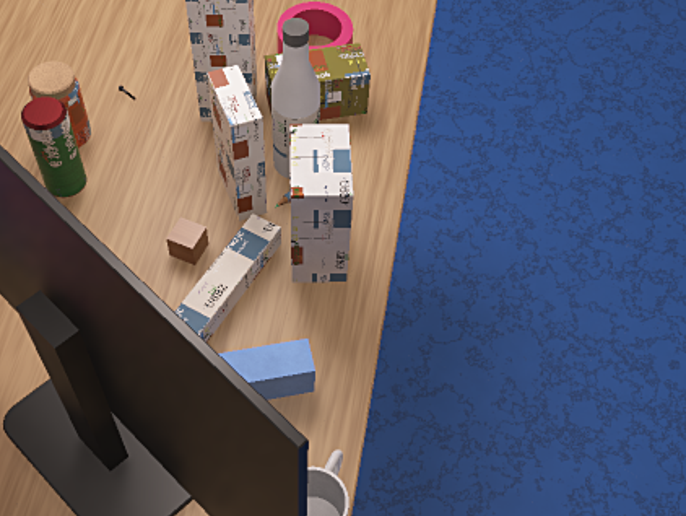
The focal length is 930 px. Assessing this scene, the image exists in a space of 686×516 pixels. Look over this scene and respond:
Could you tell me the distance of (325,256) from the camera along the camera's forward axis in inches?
43.30

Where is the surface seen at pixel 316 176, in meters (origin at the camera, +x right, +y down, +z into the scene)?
(-0.030, -0.088, 1.021)

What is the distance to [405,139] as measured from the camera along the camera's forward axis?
1284 mm

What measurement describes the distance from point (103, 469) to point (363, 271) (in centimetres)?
39.1

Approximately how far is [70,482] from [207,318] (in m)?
0.234

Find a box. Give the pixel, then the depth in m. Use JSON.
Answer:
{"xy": [238, 140], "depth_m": 1.072}

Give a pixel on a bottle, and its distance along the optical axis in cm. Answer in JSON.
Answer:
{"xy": [293, 91], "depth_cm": 111.3}

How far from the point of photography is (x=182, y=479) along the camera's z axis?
84.5 centimetres

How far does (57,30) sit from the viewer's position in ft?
4.519

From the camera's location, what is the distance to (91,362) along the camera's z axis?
82.8 centimetres

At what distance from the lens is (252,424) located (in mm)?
557

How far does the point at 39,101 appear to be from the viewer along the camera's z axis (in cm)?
111.5

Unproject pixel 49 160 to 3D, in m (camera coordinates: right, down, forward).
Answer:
(-0.358, -0.118, 1.139)

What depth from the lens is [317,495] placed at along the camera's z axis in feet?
3.213

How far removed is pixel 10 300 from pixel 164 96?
453 millimetres
